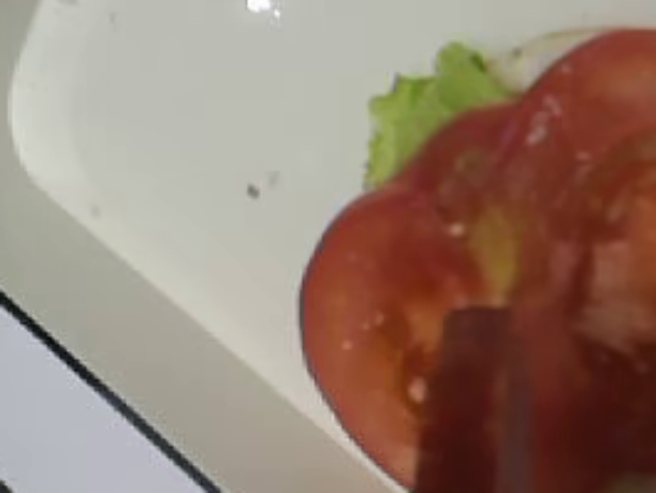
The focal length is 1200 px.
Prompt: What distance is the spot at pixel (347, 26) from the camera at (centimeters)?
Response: 21.9 centimeters

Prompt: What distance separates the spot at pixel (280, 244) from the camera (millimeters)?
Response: 233 millimeters

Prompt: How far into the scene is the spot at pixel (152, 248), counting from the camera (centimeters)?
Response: 25.1 centimeters

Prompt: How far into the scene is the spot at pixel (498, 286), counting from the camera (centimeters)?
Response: 18.1 centimeters

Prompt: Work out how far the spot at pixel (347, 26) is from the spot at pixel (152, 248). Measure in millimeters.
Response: 64 millimeters

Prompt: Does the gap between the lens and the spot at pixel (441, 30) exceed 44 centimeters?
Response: no

